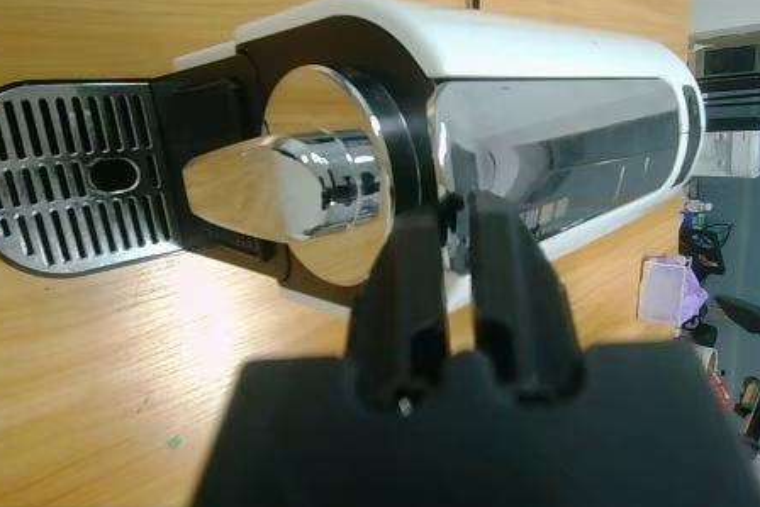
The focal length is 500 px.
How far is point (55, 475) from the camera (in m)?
0.250
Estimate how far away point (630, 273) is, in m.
0.800
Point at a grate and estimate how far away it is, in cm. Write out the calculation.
Pixel: (61, 163)
Opposite edges: (47, 83), (82, 271)
Apparent size = sqrt((82 - 47)^2 + (271 - 83)^2) = 191 px
True size: about 8.2 cm
Depth = focal length * true size / apparent size = 500 * 8.2 / 191 = 21.5 cm
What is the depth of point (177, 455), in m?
0.296
